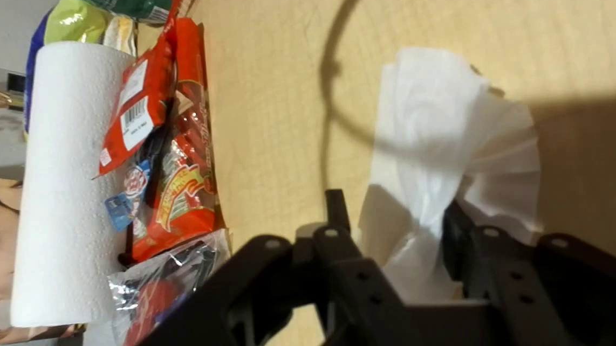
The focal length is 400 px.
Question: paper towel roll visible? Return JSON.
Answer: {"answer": true}

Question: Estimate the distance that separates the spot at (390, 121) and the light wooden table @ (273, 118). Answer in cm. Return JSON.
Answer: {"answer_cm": 10.4}

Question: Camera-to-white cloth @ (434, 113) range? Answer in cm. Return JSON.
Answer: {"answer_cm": 17.3}

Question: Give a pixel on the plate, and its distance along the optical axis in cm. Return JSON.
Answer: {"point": null, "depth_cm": null}

